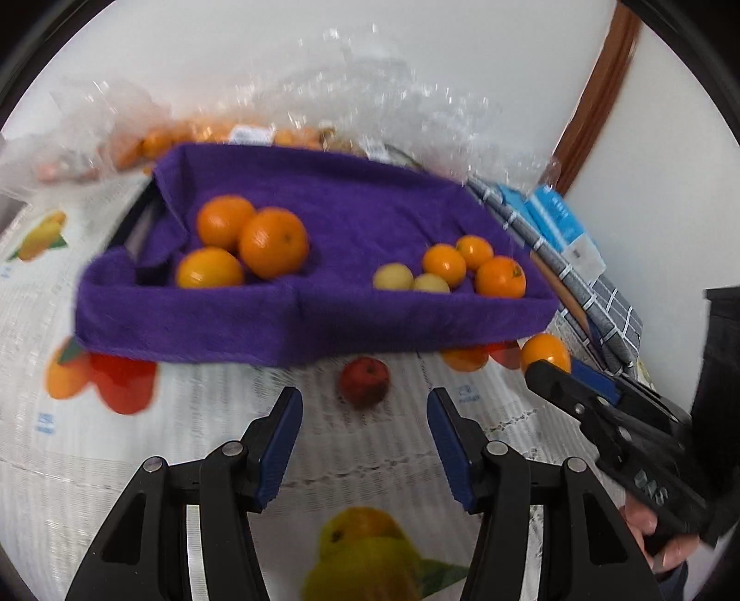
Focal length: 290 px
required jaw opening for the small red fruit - 2 cm
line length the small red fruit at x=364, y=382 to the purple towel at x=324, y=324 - 3 cm
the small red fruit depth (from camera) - 13 cm
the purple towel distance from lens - 13 cm
